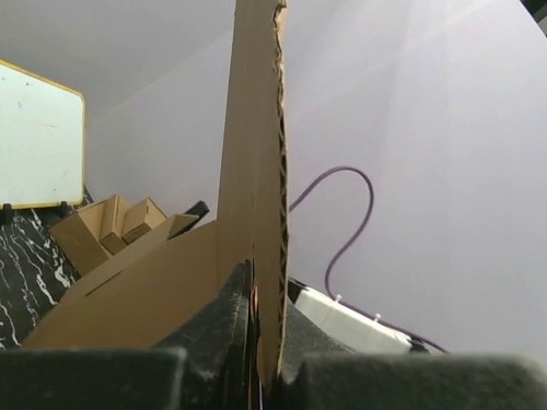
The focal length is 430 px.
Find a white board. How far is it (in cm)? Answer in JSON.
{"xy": [20, 119], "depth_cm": 64.3}
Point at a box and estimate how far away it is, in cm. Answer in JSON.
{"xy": [143, 217], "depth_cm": 75.5}
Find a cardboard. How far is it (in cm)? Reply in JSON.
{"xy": [117, 206], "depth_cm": 80.9}
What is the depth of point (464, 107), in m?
0.845
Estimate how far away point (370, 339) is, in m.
0.612
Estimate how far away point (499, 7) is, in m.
0.832
